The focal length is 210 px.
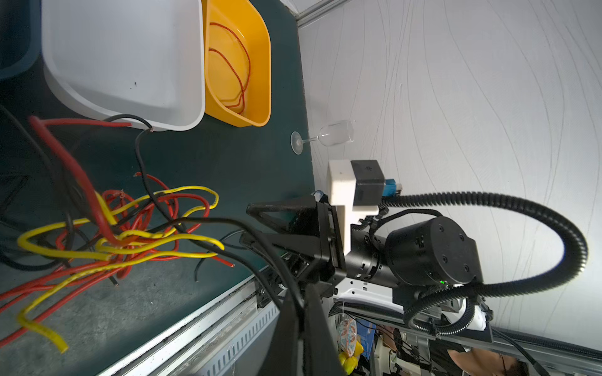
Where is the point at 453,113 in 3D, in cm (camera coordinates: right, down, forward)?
(43.1, -17.3, 58.0)

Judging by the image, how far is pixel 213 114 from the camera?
0.390 meters

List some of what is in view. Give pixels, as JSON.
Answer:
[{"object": "black cable", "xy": [214, 221]}]

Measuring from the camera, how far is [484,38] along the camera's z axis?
0.539 metres

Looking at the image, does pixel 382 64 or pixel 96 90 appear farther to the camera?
pixel 382 64

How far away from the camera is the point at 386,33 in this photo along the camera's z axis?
2.158 feet

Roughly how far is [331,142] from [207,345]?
0.501 metres

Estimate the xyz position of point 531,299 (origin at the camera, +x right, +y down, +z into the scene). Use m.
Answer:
(0.587, 0.280, 0.527)

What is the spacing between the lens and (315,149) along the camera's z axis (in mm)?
779

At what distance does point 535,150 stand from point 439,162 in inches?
7.50

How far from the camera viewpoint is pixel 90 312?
0.803ft

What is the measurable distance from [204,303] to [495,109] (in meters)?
0.779

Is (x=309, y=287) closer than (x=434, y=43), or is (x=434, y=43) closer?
(x=309, y=287)

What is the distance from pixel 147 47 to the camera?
1.043ft

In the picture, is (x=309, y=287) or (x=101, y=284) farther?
(x=101, y=284)

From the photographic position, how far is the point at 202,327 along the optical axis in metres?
0.357

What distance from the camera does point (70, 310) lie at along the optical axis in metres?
0.231

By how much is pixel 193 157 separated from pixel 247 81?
0.229m
